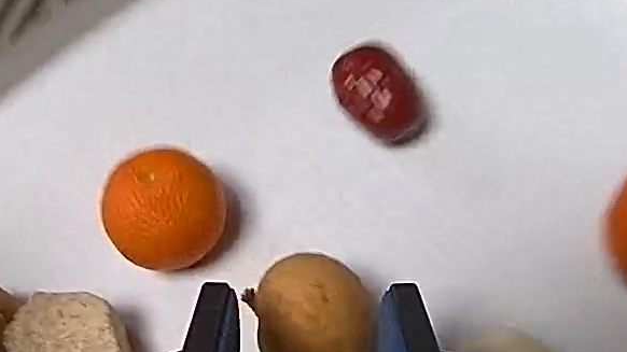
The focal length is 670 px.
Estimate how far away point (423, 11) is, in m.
0.205
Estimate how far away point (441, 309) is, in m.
0.152
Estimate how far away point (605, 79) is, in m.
0.180
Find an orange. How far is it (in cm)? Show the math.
Pixel: (163, 201)
Edges: (100, 209), (225, 209)
Size in the image = 225 - 100 = 125 px
Real size ≈ 3.1 cm
Distance from the camera = focal length * real size / size in the image = 670 * 3.1 / 125 = 16.6 cm
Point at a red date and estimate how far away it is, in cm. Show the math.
Pixel: (373, 85)
Edges: (344, 54), (413, 136)
Size in the image = sqrt((413 - 344)^2 + (136 - 54)^2) = 107 px
Real size ≈ 2.8 cm
Distance from the camera = focal length * real size / size in the image = 670 * 2.8 / 107 = 17.5 cm
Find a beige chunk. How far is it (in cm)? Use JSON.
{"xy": [67, 342], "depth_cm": 14.3}
